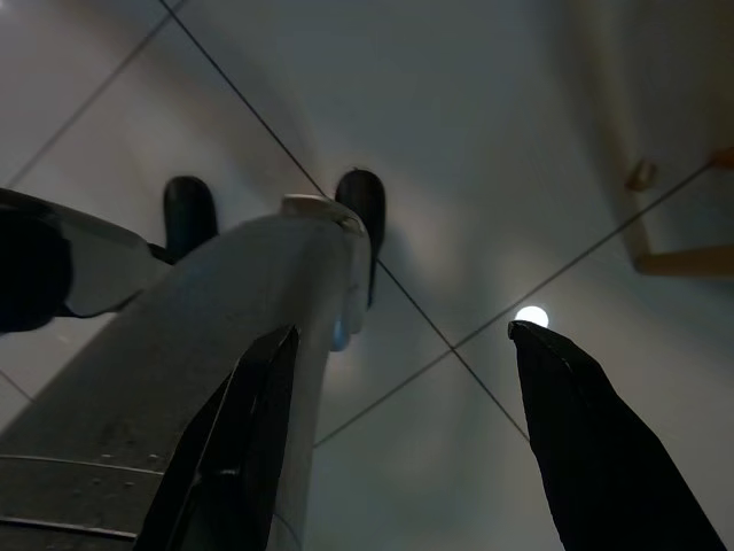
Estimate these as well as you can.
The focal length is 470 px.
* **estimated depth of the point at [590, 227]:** 594 mm
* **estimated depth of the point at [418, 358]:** 655 mm
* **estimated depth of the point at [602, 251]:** 599 mm
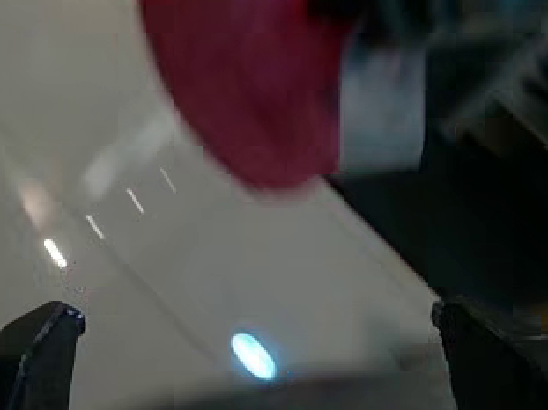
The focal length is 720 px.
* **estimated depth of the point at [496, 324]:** 98 mm
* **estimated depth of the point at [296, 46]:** 413 mm
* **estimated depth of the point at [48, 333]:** 91 mm
